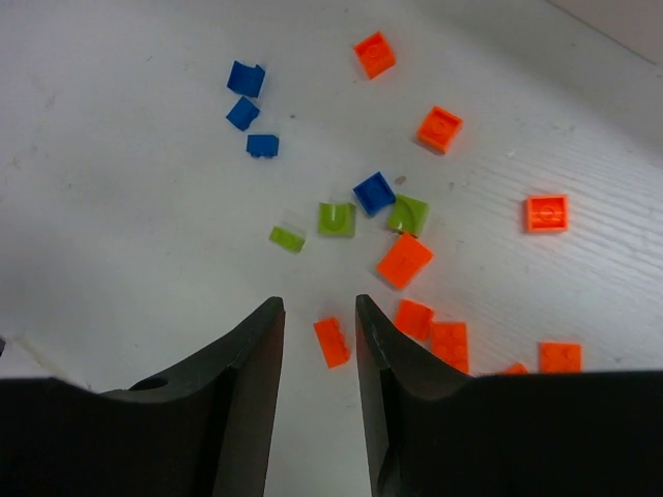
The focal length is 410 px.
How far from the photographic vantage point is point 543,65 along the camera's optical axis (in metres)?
0.187

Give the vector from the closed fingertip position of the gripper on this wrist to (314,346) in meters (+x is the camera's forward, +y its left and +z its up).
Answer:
(0.063, 0.005, -0.030)

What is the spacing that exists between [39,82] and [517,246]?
32.7cm

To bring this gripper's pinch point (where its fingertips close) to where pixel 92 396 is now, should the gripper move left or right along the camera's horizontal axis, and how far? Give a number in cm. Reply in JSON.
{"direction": "left", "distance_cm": 1.8}

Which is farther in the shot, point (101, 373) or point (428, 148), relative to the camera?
point (101, 373)

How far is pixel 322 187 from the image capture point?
0.708ft

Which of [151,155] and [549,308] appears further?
[151,155]

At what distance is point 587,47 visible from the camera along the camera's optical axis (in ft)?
0.596

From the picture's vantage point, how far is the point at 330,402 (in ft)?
0.682

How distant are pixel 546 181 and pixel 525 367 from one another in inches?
3.30

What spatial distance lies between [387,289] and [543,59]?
0.423 ft

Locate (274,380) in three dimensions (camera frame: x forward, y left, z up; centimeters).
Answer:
(12.1, 1.8, -3.8)

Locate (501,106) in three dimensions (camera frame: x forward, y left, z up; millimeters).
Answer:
(191, -79, 68)

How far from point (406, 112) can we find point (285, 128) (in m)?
0.066

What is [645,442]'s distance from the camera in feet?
0.099

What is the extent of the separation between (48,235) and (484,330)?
0.279 m

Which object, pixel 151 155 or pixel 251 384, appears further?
pixel 151 155

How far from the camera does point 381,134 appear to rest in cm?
20.8

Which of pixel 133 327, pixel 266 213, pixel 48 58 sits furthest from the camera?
pixel 48 58

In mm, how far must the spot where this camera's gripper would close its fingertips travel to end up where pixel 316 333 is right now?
67

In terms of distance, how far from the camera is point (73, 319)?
262 mm

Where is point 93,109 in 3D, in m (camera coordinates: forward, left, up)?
(0.267, 0.158, 0.094)

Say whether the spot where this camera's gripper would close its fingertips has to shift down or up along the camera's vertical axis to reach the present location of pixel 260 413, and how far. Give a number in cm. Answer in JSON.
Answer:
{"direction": "down", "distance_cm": 2.1}

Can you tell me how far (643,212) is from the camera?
17.2cm

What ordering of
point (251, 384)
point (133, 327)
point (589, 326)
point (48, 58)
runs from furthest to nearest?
point (48, 58) → point (133, 327) → point (589, 326) → point (251, 384)

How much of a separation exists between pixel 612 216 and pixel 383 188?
3.95 inches

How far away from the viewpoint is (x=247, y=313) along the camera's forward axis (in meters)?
0.225
